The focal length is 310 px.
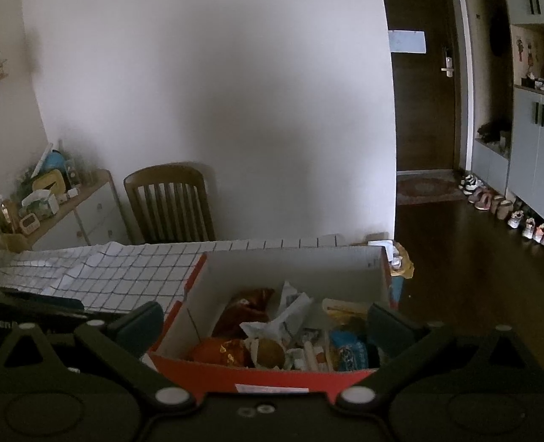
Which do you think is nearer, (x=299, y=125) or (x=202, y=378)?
(x=202, y=378)

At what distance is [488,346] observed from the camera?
0.07 meters

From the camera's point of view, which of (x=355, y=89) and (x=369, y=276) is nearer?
(x=369, y=276)

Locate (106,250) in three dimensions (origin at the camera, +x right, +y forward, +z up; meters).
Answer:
(-0.431, 0.742, -0.074)

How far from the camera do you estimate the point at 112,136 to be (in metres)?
1.27

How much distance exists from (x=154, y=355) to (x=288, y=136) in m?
1.05

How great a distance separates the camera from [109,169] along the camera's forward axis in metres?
1.35

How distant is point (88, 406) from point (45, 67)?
1699 mm

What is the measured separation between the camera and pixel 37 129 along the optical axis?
1213mm

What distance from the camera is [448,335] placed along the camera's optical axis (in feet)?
0.25

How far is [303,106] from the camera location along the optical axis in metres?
1.16

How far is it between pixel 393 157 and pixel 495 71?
2019 millimetres

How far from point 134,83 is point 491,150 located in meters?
2.58

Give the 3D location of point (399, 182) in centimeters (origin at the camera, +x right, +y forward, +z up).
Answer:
(112.4, 261.4, 34.3)

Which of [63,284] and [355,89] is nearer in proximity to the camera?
[63,284]

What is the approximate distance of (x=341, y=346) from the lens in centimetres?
35.2

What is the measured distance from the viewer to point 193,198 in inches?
51.21

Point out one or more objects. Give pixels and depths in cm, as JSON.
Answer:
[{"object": "dark brown packet", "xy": [247, 303], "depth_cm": 44.7}, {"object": "wooden chair", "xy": [170, 201], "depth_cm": 137.0}, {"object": "blue packet", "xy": [347, 352], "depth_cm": 34.0}, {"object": "orange-red packet", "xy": [220, 352], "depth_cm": 35.2}, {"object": "cluttered sideboard", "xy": [61, 210], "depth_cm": 106.6}, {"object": "red shoebox", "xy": [273, 377], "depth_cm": 28.4}]
